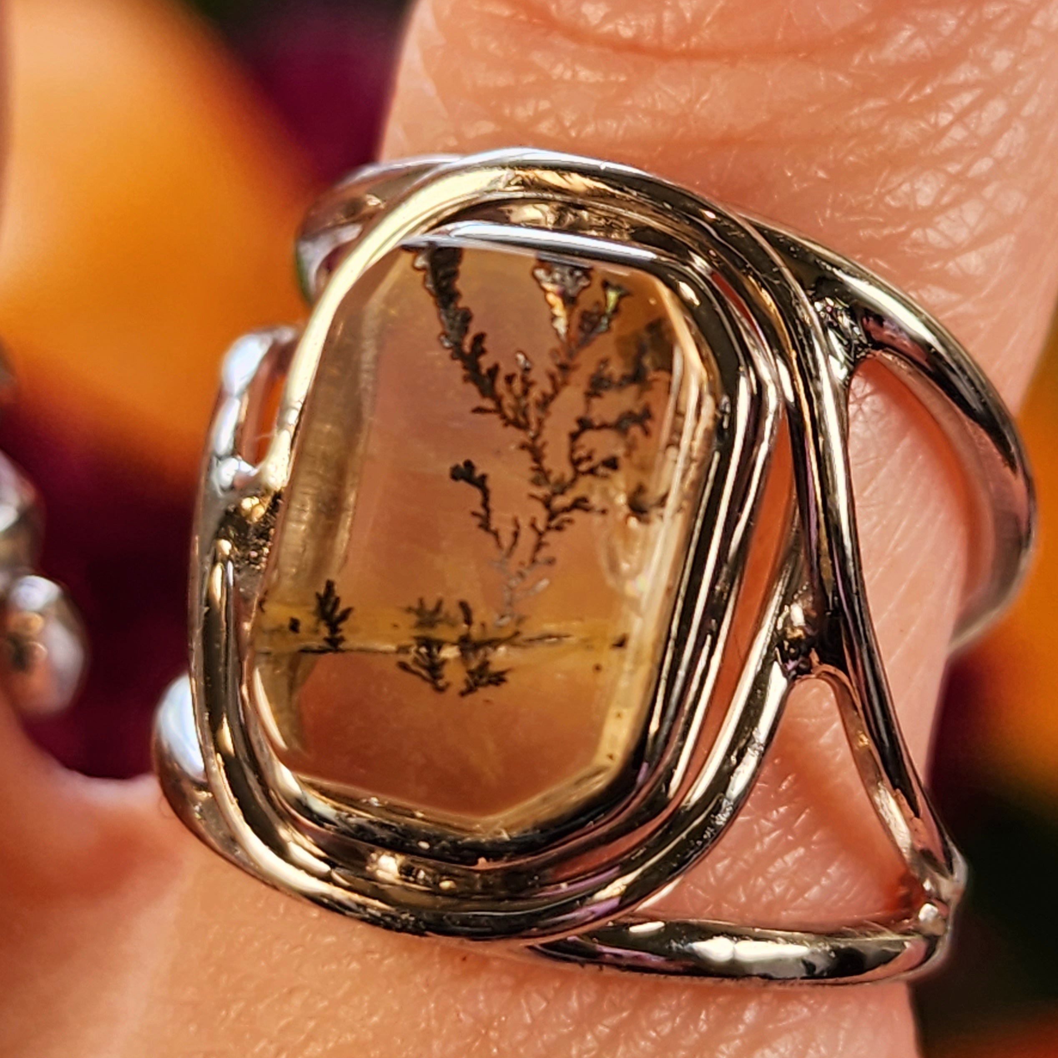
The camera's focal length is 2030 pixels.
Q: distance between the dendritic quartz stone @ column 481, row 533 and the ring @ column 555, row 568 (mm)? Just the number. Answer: 2
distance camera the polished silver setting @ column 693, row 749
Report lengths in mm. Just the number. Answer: 50
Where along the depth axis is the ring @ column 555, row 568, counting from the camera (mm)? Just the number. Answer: 51
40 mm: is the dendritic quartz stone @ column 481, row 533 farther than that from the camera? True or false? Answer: True.
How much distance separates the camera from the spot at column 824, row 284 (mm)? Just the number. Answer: 51
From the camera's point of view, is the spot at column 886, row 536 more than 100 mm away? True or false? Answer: False.
